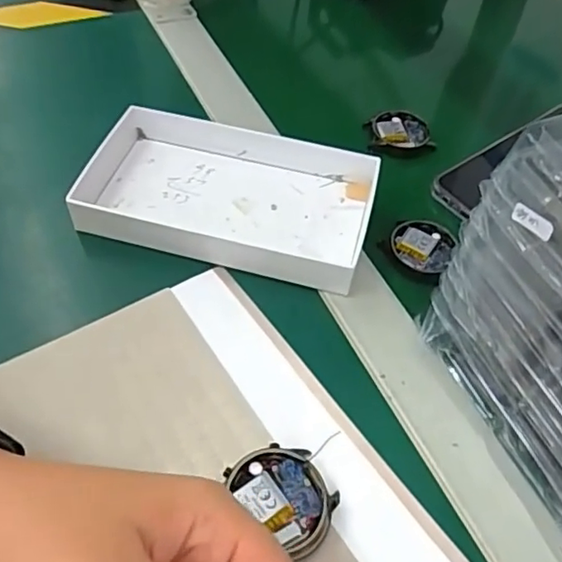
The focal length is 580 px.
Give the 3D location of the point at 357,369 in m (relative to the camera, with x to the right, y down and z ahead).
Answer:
(0.042, 0.049, 0.321)

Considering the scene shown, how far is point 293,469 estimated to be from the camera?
10.35 inches

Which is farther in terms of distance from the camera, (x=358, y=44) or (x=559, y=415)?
(x=358, y=44)

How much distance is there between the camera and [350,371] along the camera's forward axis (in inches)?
12.68

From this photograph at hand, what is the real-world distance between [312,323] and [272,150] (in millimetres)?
128

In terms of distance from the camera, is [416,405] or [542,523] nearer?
[542,523]

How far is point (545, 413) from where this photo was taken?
26.2cm

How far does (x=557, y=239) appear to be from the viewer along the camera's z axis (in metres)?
0.231

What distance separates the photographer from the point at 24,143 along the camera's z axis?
613 mm

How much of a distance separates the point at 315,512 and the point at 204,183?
227mm

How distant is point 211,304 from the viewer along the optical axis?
333 mm

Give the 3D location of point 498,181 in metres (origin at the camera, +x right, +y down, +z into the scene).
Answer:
(0.094, -0.043, 0.252)

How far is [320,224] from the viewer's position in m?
0.376

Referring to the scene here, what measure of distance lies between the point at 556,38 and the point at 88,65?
1.862 ft

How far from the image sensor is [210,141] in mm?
400

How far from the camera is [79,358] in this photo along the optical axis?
308 millimetres

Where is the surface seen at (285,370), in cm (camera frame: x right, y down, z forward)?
(0.2, 4.8, 31.3)

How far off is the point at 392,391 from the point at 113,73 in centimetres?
40.3

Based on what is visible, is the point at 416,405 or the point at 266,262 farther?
the point at 266,262

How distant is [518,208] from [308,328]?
0.141 meters

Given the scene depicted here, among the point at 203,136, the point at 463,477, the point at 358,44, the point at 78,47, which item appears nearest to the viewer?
the point at 463,477

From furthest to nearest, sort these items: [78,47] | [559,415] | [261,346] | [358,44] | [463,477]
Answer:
[358,44]
[78,47]
[261,346]
[463,477]
[559,415]
